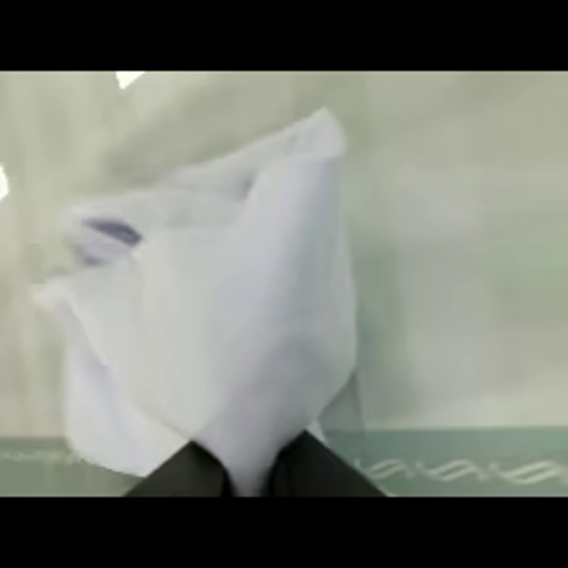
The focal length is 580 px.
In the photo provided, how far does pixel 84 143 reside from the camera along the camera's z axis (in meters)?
0.396

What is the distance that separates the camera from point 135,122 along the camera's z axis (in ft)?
1.163

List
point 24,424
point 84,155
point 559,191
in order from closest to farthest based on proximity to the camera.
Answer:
point 559,191 < point 84,155 < point 24,424

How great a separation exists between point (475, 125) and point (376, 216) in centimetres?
5.4

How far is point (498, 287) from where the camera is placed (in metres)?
0.223

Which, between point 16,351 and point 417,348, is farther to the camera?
point 16,351

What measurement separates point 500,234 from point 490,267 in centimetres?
1.3

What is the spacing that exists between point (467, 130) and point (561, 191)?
1.58 inches

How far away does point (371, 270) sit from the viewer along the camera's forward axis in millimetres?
261

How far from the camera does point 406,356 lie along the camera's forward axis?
0.843 ft

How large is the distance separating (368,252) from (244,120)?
9.4cm

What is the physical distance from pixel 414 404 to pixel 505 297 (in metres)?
0.064

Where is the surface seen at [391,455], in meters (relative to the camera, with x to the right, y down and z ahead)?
(0.067, 0.065, 0.270)

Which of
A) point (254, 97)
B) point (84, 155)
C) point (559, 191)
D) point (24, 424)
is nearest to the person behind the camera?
point (559, 191)

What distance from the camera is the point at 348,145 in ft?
0.829

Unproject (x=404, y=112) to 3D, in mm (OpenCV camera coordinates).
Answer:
(63, -81, 231)

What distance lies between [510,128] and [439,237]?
1.87 inches

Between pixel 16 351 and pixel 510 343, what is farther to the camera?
pixel 16 351

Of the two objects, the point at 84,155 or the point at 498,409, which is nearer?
the point at 498,409

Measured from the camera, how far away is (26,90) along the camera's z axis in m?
0.431

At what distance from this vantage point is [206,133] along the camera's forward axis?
0.311m

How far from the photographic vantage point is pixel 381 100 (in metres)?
0.236

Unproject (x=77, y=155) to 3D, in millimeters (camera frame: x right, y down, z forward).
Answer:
(-118, -112, 405)
